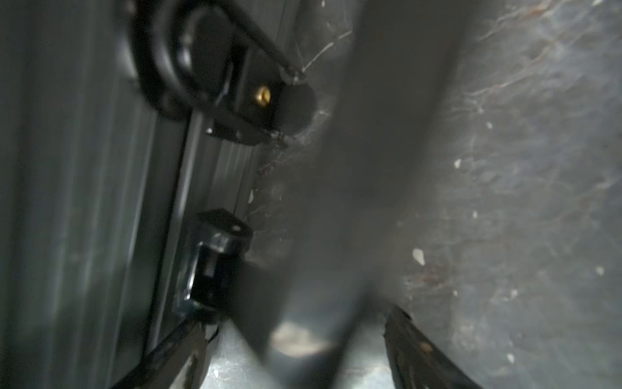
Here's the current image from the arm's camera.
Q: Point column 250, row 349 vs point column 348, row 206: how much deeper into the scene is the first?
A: 24 millimeters
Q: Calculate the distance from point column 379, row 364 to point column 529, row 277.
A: 70 millimeters
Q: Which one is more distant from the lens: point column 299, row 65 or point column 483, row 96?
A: Point column 299, row 65
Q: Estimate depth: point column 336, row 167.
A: 103 millimeters
